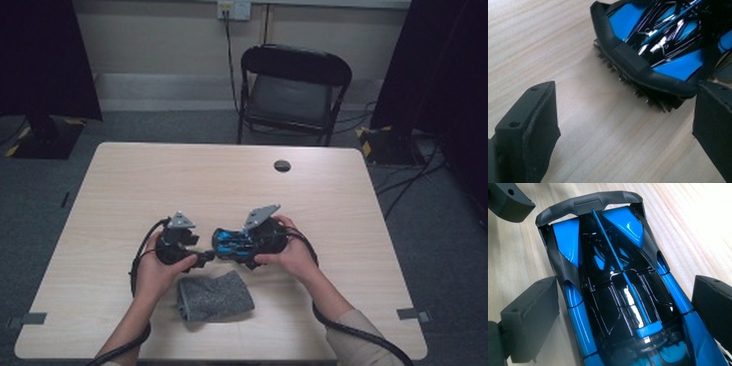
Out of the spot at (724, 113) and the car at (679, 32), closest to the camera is the spot at (724, 113).
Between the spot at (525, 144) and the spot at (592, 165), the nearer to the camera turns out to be the spot at (525, 144).
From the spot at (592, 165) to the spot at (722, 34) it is 10 cm.
